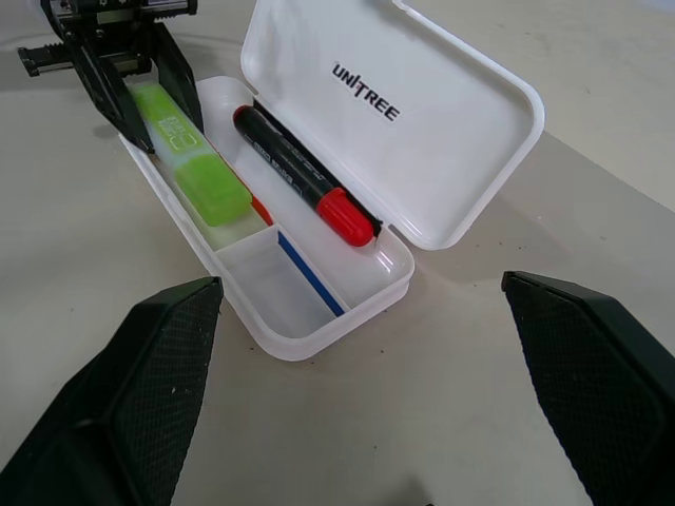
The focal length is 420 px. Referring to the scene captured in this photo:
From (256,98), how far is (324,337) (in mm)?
177

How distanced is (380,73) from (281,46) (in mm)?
80

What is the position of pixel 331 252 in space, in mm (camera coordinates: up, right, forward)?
(0, 0, 227)

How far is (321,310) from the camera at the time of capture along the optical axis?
7.97 inches

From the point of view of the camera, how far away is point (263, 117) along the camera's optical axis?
0.263 metres

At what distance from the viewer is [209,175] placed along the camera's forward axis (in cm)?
22.0

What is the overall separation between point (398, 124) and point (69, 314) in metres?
0.186

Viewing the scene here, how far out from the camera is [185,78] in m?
0.252

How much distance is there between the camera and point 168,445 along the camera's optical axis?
6.9 cm

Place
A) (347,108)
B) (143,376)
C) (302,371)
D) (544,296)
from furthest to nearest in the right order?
1. (347,108)
2. (302,371)
3. (544,296)
4. (143,376)

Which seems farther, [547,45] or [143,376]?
[547,45]

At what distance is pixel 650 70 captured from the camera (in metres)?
0.432

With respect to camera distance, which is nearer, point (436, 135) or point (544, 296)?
point (544, 296)

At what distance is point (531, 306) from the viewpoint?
0.297 feet

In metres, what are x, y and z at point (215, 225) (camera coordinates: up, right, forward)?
(0.015, -0.062, 0.220)

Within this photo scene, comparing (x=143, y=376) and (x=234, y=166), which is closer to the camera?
(x=143, y=376)

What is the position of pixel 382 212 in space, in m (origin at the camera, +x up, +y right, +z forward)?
(0.022, 0.028, 0.229)

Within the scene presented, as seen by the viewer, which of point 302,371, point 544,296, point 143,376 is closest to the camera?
point 143,376

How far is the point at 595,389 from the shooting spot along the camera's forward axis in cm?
6.8

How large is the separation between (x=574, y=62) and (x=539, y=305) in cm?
44.7

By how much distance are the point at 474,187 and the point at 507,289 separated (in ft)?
0.348

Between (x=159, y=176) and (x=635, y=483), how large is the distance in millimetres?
227

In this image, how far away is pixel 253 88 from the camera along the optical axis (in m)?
0.314
